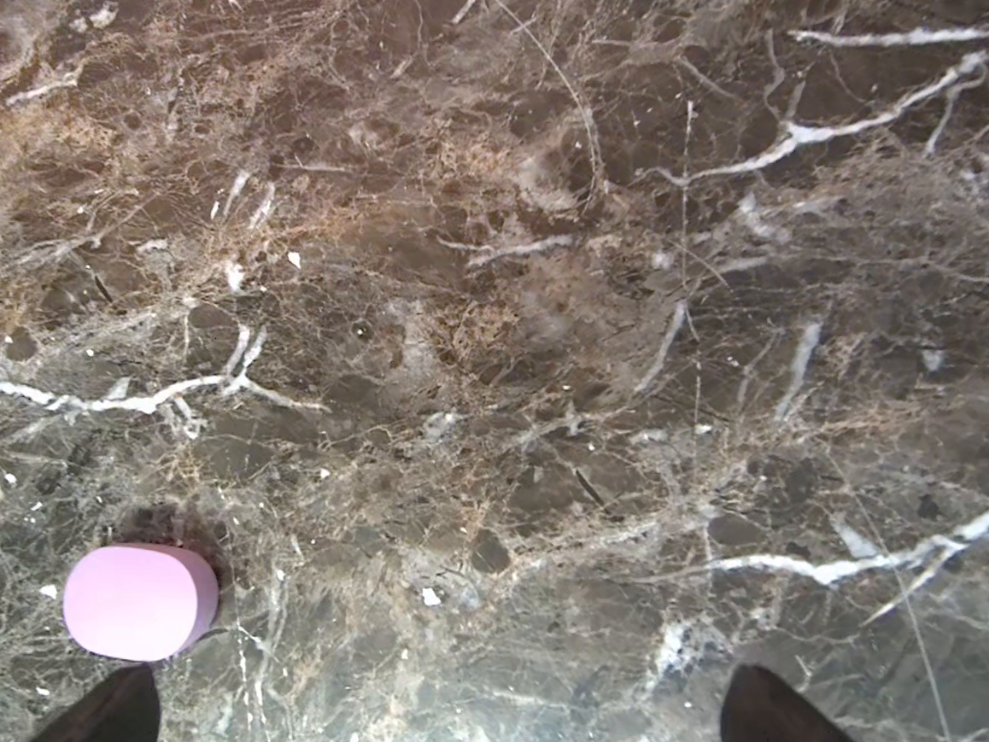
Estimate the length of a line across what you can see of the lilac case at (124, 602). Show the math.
Real span ≈ 6.3 cm
Opposite edges: (62, 600), (218, 605)
Apparent span = √((218 - 62)² + (605 - 600)²) = 156 px
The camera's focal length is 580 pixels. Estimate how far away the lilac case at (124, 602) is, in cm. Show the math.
Distance = focal length · real span / apparent span = 580 · 6.3 / 156 = 23.4 cm
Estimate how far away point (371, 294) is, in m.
0.268
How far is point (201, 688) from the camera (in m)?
0.249
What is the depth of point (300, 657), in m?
0.246
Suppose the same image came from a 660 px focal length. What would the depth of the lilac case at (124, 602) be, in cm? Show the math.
Distance = focal length · real span / apparent span = 660 · 6.3 / 156 = 26.7 cm
